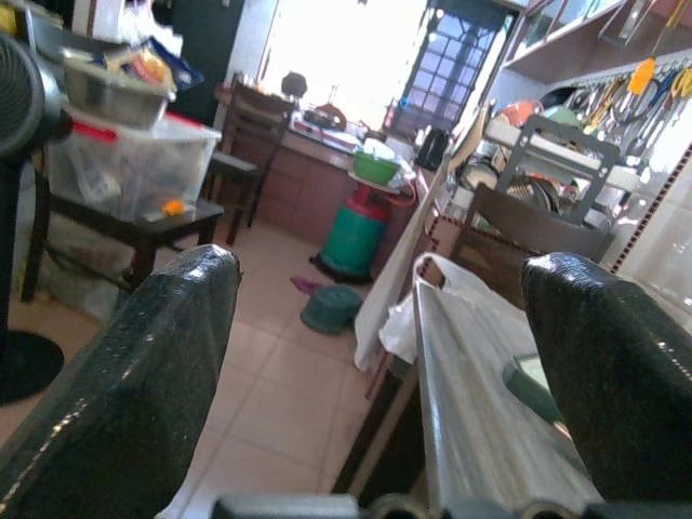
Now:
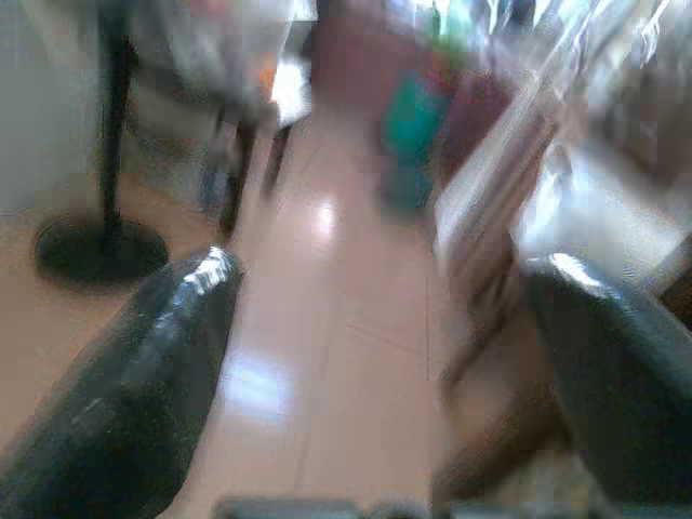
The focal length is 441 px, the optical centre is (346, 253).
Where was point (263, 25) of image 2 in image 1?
[164, 166]
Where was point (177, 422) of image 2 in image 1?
on the gripper
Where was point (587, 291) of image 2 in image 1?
on the gripper
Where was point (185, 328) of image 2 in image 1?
on the gripper
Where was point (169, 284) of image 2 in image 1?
on the gripper
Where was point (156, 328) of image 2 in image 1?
on the gripper
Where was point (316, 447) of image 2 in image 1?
out of view
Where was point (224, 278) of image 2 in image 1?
on the gripper
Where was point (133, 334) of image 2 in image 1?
on the gripper
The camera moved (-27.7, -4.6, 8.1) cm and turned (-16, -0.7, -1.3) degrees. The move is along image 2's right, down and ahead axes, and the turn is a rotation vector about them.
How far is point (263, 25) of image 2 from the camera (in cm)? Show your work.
In image 1: (164, 166)
Lens distortion: small
Without the rotation = (164, 166) rotated by (16, 0.7, 1.3) degrees = (156, 23)
Disparity in x = 156 - 263 = -107 px
Pixels from centre = 156 - 346 = -190 px
Depth = (focal length * move right - pixels from centre * move ahead) / disparity = (441 * (-27.7) - (-190) * 8.1) / (-107) = (-12215.7 - (-1539)) / (-107) = -10676.7 / (-107) = 99.8 cm
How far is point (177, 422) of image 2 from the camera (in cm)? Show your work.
In image 1: it moves with the camera, so can't triangulate
Depth ≈ 6.9 cm
